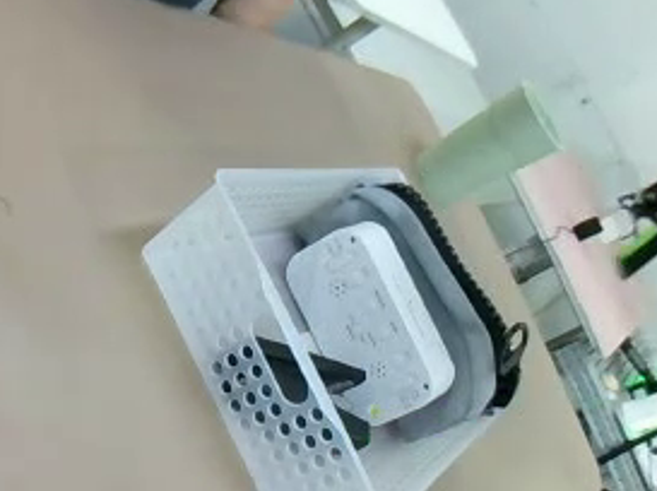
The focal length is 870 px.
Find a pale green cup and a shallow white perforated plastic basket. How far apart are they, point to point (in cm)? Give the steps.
Pale green cup: at (496, 143), depth ≈ 91.4 cm
Shallow white perforated plastic basket: at (220, 258), depth ≈ 47.5 cm
Gap across the image ≈ 36.5 cm
Depth gap = 91.4 − 47.5 = 43.9 cm
Straight-line distance = √(gap across the image² + depth gap²) = √(36.5² + 43.9²) = 57.1 cm
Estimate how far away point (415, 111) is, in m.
1.063
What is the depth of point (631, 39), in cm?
248.4
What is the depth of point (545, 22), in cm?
262.5
